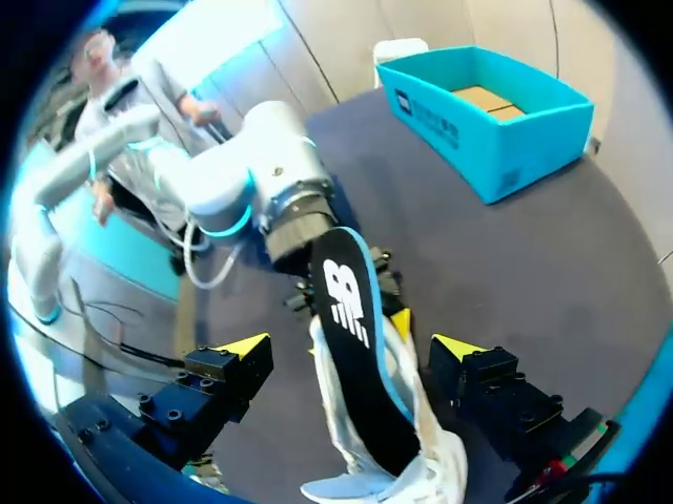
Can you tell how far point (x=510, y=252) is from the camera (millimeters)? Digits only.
239
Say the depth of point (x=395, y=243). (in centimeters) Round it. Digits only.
31
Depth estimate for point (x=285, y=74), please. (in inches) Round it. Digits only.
48
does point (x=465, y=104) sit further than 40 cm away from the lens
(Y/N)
N
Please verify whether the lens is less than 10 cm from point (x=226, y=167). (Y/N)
N
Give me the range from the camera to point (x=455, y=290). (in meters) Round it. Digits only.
0.25
